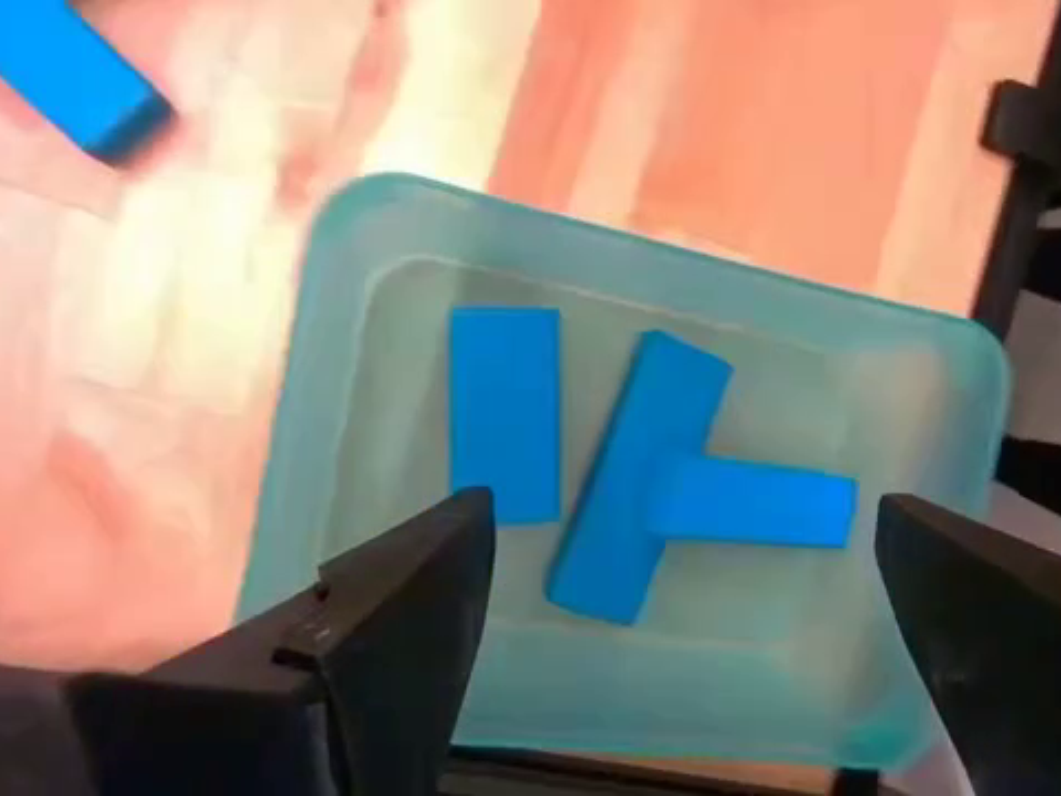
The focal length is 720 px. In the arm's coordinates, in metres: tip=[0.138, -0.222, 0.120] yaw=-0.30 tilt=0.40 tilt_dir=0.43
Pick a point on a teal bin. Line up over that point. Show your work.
Teal bin: pixel (757, 673)
Going straight down, the gripper lands at: (547, 441)
Offset right in the image ≈ 0.078 m
Offset up in the image ≈ -0.089 m
Image right, in the arm's axes = (cos(yaw), sin(yaw)) = (cos(-0.30), sin(-0.30)) = (0.955, -0.296)
Image up, in the arm's axes = (-sin(yaw), cos(yaw)) = (0.296, 0.955)
Move = offset right × image right + offset up × image up = 0.078 × (0.955, -0.296) + (-0.089) × (0.296, 0.955) = (0.048, -0.108) m
Goal = tip + move = (0.138, -0.222) + (0.048, -0.108) = (0.186, -0.330) m
Length of the move = √(0.048² + (-0.108)²) = 0.118 m
Lined up to begin with (within 0.02 m)? 0.118 ≥ 0.02, so no
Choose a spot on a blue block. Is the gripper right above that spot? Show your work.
Blue block: pixel (664, 416)
Going straight down, the gripper lands at: (547, 441)
Offset right in the image ≈ 0.039 m
Offset up in the image ≈ 0.005 m
Image right, in the arm's axes = (cos(yaw), sin(yaw)) = (cos(-0.30), sin(-0.30)) = (0.955, -0.296)
Image up, in the arm's axes = (-sin(yaw), cos(yaw)) = (0.296, 0.955)
Move = offset right × image right + offset up × image up = 0.039 × (0.955, -0.296) + 0.005 × (0.296, 0.955) = (0.039, -0.007) m
Goal = tip + move = (0.138, -0.222) + (0.039, -0.007) = (0.177, -0.229) m
Length of the move = √(0.039² + (-0.007)²) = 0.040 m
Lined up (within 0.02 m)? 0.040 ≥ 0.02, so no
